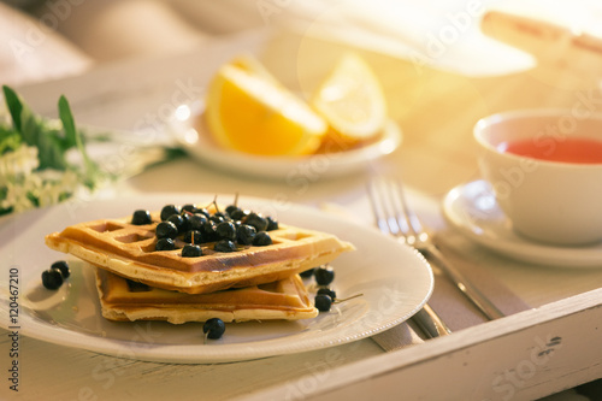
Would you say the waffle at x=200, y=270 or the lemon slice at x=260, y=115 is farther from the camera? The lemon slice
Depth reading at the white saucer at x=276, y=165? About 0.732 m
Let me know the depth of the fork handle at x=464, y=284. About 0.582 m
